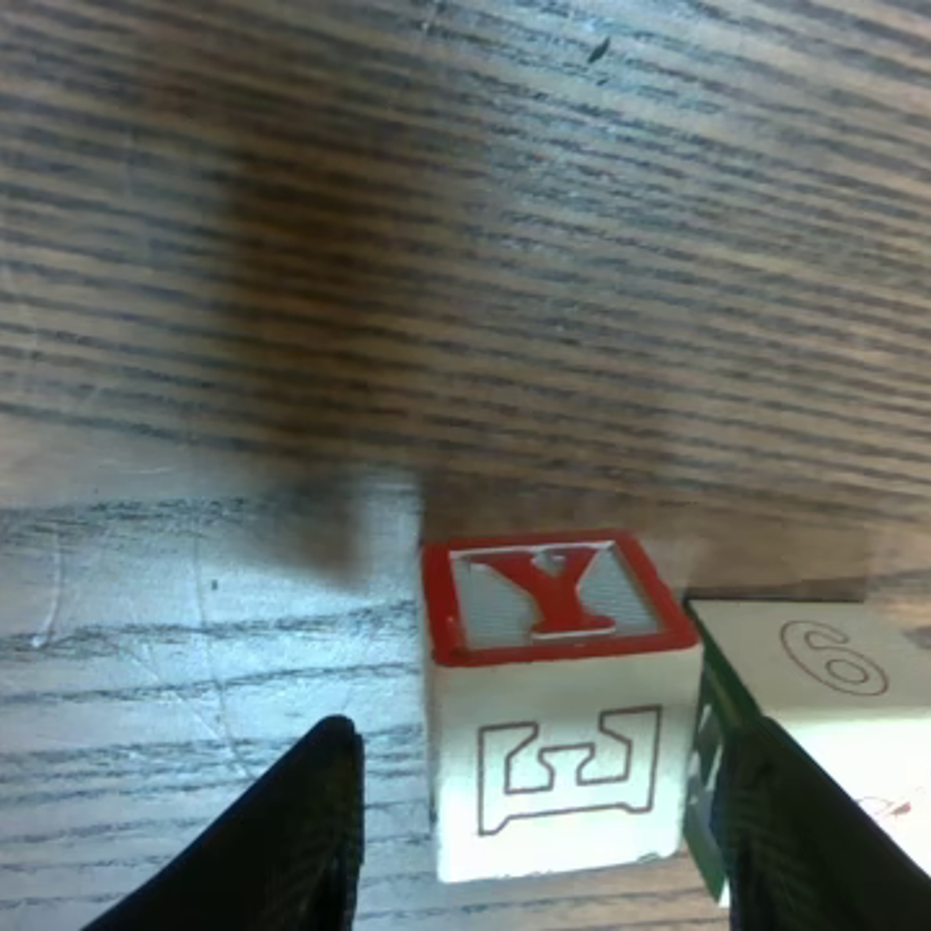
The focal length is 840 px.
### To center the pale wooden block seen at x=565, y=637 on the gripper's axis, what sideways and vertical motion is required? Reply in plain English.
0.4cm to the right and 1.3cm up to line up with the pale wooden block seen at x=565, y=637.

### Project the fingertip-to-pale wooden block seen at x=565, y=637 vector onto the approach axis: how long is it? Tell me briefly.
About 0.6cm.

